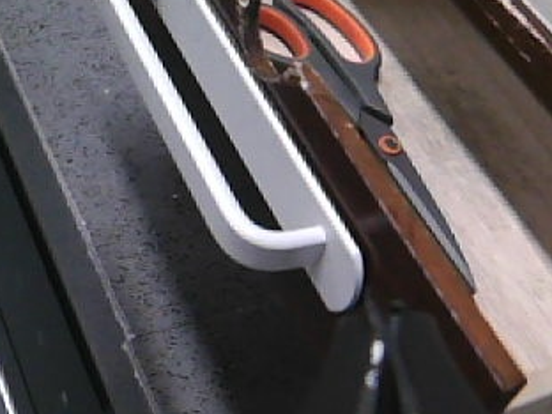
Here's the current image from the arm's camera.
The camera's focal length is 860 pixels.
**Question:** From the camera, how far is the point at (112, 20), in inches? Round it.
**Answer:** approx. 13 inches

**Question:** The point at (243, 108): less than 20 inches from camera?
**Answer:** yes

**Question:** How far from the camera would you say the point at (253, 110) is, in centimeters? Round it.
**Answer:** approx. 31 centimeters

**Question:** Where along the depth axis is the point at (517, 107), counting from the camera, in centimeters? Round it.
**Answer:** approx. 43 centimeters

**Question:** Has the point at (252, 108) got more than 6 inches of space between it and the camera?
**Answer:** yes

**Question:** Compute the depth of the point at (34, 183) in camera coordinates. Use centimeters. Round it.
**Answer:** approx. 52 centimeters

